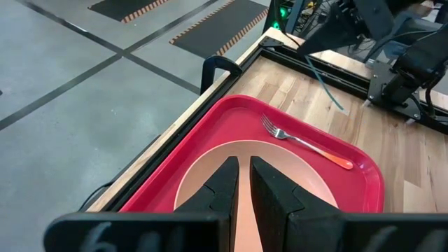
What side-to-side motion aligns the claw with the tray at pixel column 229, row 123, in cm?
0.4 left
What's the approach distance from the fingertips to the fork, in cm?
34.8
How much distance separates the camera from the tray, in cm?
48.3
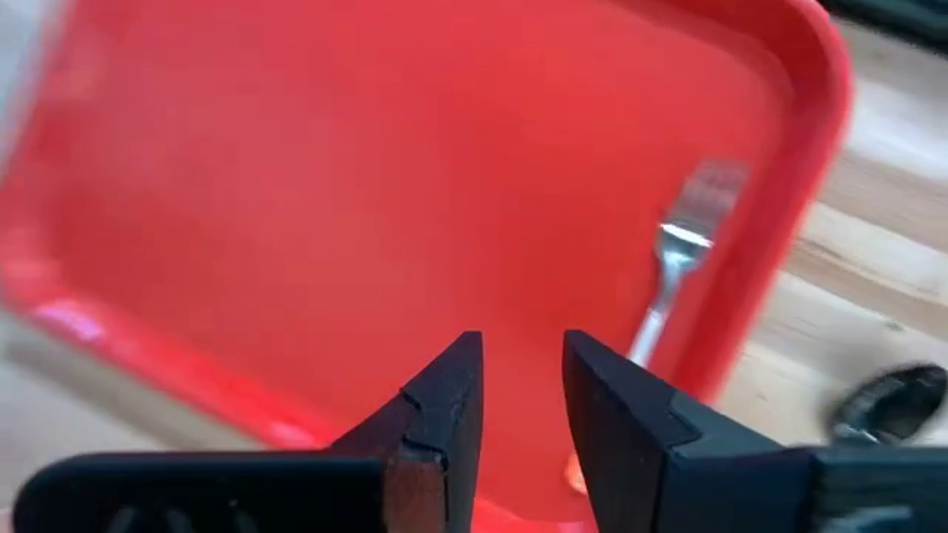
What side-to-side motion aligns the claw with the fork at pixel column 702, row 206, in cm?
11.5 right
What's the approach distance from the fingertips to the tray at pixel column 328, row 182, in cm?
20.7
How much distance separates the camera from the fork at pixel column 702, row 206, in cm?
27.4
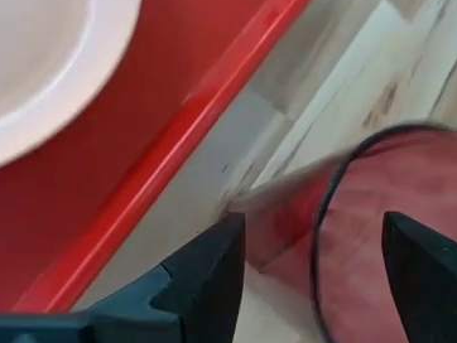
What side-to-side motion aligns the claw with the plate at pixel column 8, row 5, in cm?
16.2 left
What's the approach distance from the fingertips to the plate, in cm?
14.3
